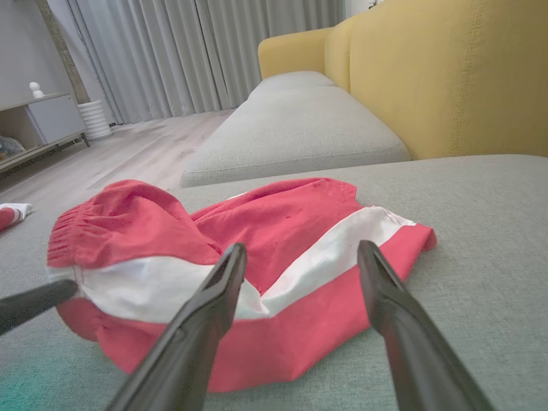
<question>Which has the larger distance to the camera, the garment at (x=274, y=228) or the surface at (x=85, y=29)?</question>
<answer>the surface at (x=85, y=29)</answer>
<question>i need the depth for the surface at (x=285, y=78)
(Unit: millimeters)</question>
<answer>2197 mm</answer>
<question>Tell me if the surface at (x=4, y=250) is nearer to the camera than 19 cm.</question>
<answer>nope</answer>
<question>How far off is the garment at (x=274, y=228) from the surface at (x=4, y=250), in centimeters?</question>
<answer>37.5 cm</answer>
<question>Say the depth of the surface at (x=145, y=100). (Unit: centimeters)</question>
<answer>370.9 cm</answer>
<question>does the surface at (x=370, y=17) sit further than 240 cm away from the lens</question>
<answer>nope</answer>
